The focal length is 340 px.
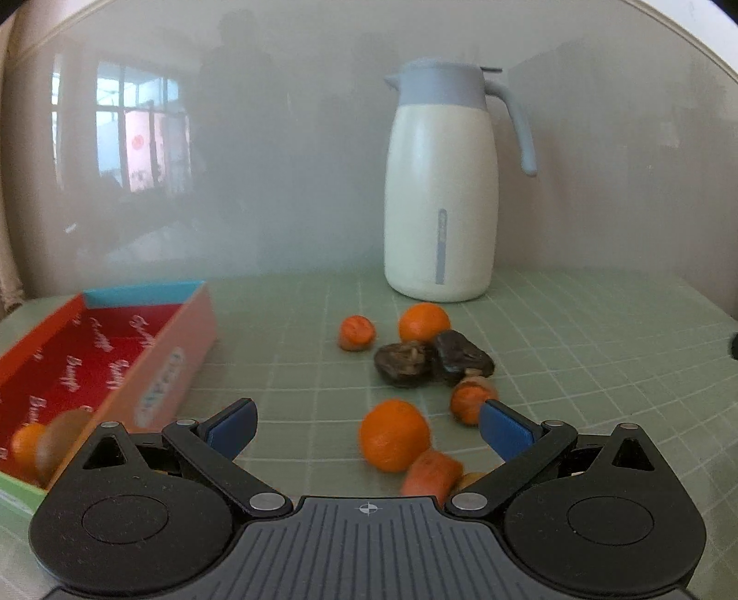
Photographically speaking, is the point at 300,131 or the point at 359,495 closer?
the point at 359,495

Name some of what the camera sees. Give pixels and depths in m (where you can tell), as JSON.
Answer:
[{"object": "red-lined box", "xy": [152, 374], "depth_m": 0.184}, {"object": "brown kiwi", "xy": [58, 443]}, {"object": "loose orange", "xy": [393, 435], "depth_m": 0.165}, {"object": "tall white jug", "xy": [443, 194], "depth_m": 0.316}]

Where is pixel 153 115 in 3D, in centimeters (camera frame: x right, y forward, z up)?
(-31.4, 36.9, 29.9)

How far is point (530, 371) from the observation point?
0.831 feet

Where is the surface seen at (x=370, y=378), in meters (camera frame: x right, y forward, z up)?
(0.002, 0.256, -0.045)

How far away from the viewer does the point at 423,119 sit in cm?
29.8

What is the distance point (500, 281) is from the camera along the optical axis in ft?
1.381

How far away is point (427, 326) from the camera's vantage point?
25.8 cm

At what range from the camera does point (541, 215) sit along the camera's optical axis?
450 millimetres

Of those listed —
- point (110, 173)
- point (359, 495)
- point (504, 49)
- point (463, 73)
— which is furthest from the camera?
point (110, 173)

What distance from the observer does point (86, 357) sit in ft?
0.875

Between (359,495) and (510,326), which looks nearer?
(359,495)

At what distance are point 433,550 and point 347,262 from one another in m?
0.446

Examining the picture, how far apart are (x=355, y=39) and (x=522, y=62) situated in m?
0.234

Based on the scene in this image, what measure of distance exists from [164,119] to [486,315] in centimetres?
50.6

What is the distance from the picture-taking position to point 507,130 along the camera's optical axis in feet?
1.306

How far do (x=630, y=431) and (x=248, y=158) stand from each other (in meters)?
0.481

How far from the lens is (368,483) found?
0.170m
